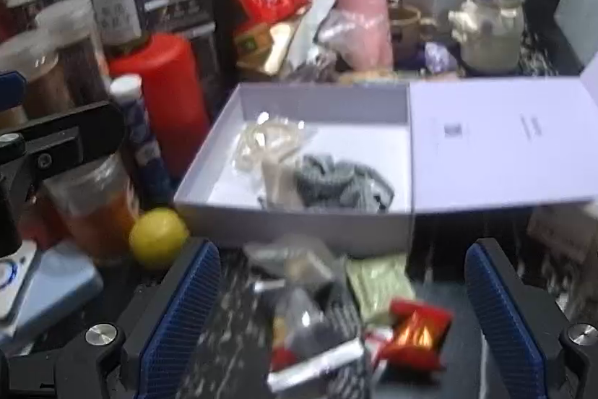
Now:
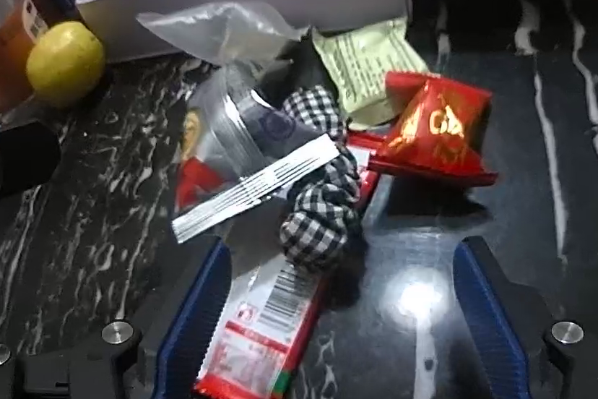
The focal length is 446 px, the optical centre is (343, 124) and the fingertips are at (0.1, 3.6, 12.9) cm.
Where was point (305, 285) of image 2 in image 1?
out of view
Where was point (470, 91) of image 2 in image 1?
[440, 314]
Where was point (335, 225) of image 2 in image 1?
[359, 389]
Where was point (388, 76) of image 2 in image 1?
[392, 302]
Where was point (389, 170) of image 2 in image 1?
[386, 358]
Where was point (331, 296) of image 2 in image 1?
out of view
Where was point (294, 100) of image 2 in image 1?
[335, 310]
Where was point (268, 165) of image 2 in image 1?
[323, 352]
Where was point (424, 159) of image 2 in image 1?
[408, 358]
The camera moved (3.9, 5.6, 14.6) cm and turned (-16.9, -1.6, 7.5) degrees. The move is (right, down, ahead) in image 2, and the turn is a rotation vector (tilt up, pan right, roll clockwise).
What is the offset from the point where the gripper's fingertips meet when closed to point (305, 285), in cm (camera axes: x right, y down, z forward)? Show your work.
Same point in image 1: out of view, so can't triangulate
Estimated depth ≈ 16.7 cm
Right of the camera ≈ -1.5 cm
Down from the camera ≈ 6.3 cm
From the fingertips = (right, down, depth) − fingertips = (-1.5, 6.3, 16.7) − (0.1, 3.6, 12.9) = (-1.6, 2.7, 3.8) cm
If I closed now, would that point be between the fingertips? no
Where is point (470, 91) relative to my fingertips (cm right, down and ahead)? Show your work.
Same point in image 1: (440, 314)
Lens distortion: too large to triangulate
Estimated depth ≈ 20.2 cm
Right of the camera = (x − centre x) × depth / focal length = (470 − 343) × 20.2 / 446 = 5.8 cm
Down from the camera = (y − centre y) × depth / focal length = (91 − 124) × 20.2 / 446 = -1.5 cm
From the fingertips = (right, down, depth) − fingertips = (5.8, -1.5, 20.2) − (0.1, 3.6, 12.9) = (5.7, -5.1, 7.3) cm
If I closed now, would that point be between the fingertips? no
